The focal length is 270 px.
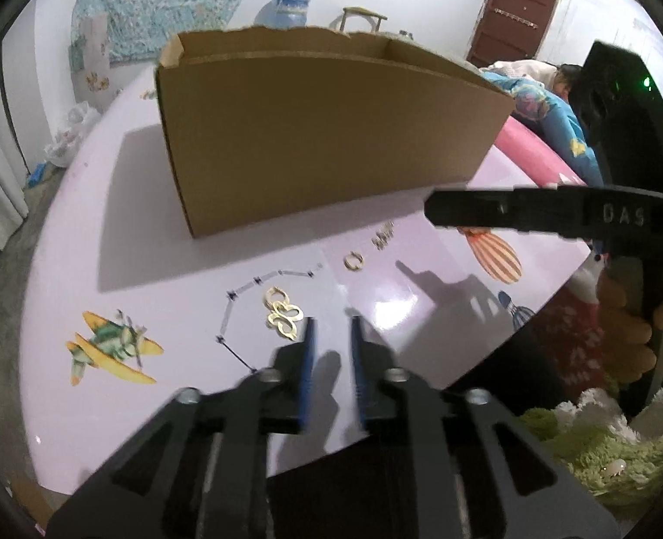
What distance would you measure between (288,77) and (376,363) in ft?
0.411

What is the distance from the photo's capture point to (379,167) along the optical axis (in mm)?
185

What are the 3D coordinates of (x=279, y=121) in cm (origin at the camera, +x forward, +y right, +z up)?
(11.9, -2.6, 7.4)

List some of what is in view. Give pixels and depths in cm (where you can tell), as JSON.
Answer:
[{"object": "small gold ring", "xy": [353, 260]}, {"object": "large open cardboard box", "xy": [314, 127], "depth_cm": 13.1}, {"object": "bed", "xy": [544, 97]}, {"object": "green fluffy rug", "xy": [601, 440]}, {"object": "gold earring", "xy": [284, 315], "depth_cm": 14.4}]

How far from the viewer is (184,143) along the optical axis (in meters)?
0.104

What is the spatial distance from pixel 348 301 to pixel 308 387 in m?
0.079

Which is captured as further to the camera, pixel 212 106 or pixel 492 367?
pixel 492 367

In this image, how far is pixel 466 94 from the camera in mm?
147

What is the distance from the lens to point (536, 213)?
7.9cm

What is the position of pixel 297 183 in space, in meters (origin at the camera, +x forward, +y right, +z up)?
(0.163, -0.022, 0.054)

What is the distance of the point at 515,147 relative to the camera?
322 millimetres

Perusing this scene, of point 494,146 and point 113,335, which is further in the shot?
point 494,146

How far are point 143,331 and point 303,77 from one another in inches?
6.11

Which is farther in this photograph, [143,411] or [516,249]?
[516,249]

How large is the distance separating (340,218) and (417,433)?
0.160m

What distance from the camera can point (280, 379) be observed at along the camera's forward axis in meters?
0.079

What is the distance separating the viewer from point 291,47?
0.237 m

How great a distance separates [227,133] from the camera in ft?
0.363
